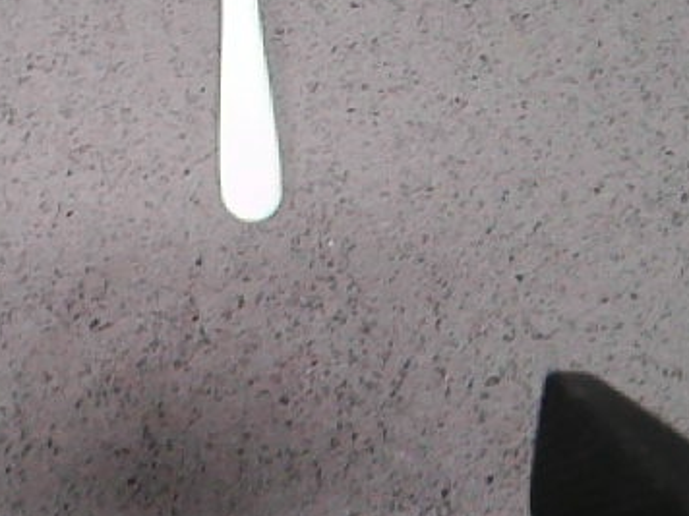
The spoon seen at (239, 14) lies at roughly 34.0 centimeters from the camera.
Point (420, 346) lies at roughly 33.3 centimeters from the camera.
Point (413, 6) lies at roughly 36.7 centimeters from the camera.
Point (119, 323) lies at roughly 31.3 centimeters from the camera.
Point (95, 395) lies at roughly 30.6 centimeters from the camera.
